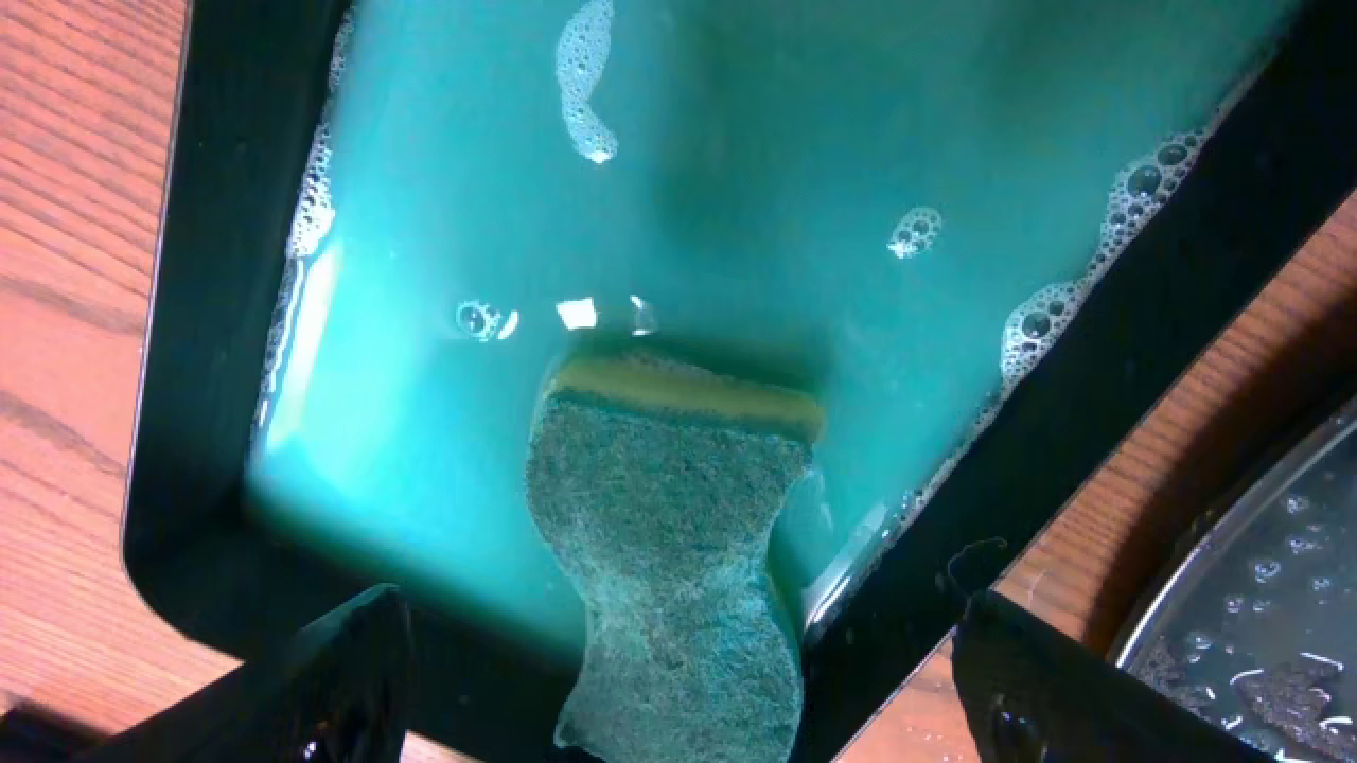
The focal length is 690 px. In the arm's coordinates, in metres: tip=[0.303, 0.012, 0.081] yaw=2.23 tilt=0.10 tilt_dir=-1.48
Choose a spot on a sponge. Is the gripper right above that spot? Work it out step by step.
Sponge: pixel (671, 446)
Where the gripper would land: (704, 424)
Gap right in the picture ~ -0.008 m
Gap up in the picture ~ -0.005 m
Picture right, in the arm's axes = (cos(yaw), sin(yaw)) = (cos(2.23), sin(2.23)) = (-0.612, 0.790)
Picture up, in the arm's axes = (-sin(yaw), cos(yaw)) = (-0.790, -0.612)
Move = gap right * picture right + gap up * picture up = -0.008 * (-0.612, 0.790) + (-0.005) * (-0.790, -0.612) = (0.009, -0.003) m
Target = tip + move = (0.303, 0.012) + (0.009, -0.003) = (0.312, 0.009) m
Distance to move = sqrt(0.009**2 + (-0.003)**2) = 0.009 m
Lined up (within 0.02 m)? 0.009 < 0.02, so yes
